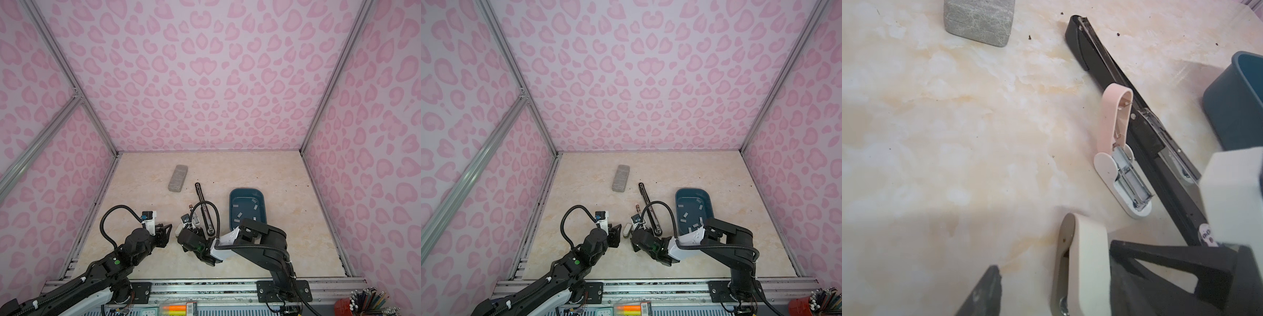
How far from the camera would you say the small cream stapler seen at (x=1085, y=262) is? Answer: approximately 6.0 inches
How far is the spot at (x=889, y=306) from where the picture was taken? Answer: approximately 5.7 inches
How far is the spot at (x=1115, y=160) from where the picture was taken? Answer: approximately 8.5 inches
Give the depth of the spot at (x=1215, y=91) relative to the camera. Answer: approximately 12.4 inches
Measure the straight-line distance from the small cream stapler seen at (x=1085, y=262) to the spot at (x=1059, y=176). Answer: approximately 3.1 inches
